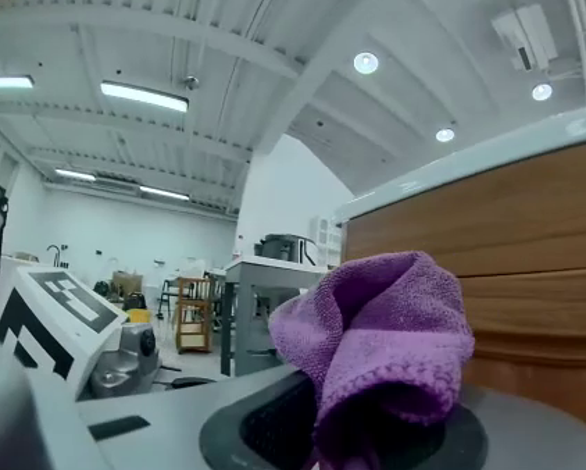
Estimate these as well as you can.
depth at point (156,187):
4.6 metres.
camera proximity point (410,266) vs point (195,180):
Point (410,266).
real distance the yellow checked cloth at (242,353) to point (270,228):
Not visible.
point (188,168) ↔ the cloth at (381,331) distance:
5.2 metres.
